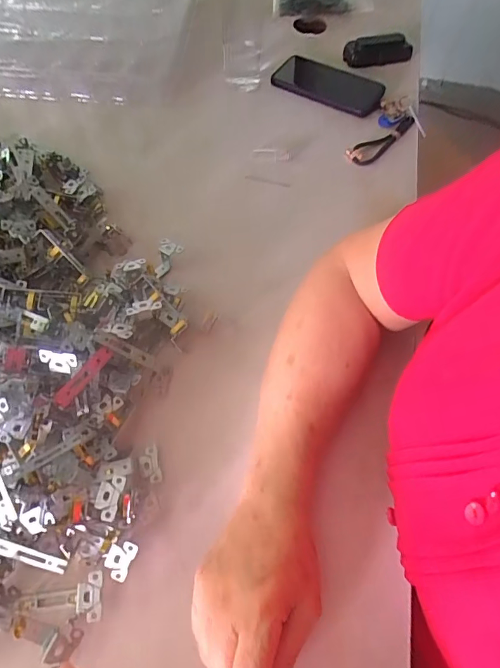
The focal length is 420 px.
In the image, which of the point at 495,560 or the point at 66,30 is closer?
the point at 495,560

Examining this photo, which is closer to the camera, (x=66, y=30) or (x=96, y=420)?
(x=96, y=420)

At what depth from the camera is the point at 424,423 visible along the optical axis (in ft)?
0.93

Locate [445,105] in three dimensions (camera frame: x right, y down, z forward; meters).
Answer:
(0.855, -1.000, 1.883)

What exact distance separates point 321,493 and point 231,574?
0.373 ft

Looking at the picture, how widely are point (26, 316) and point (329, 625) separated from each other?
371 mm

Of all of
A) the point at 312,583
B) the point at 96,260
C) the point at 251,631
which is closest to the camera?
the point at 251,631

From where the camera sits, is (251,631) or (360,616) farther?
(360,616)

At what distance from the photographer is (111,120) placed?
0.64m

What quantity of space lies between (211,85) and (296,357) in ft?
1.60

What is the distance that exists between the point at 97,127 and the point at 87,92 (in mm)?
47

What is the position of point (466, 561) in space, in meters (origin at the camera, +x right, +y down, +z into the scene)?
(0.122, 0.128, 0.238)

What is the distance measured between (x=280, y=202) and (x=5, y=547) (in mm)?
471

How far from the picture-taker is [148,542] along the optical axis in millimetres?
345

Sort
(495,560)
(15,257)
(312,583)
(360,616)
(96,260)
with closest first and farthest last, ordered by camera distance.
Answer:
(495,560) < (312,583) < (360,616) < (15,257) < (96,260)

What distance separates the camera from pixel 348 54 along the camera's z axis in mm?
696

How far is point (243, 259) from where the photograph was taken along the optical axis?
1.741ft

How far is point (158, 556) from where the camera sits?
0.34 m

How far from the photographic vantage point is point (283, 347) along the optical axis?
38.5cm

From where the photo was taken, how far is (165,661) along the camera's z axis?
12.36 inches

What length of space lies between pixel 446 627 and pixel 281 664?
11.0 centimetres

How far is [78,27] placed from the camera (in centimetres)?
57.4

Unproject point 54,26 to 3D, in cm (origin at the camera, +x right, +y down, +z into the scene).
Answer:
(-26.4, -41.6, 57.4)
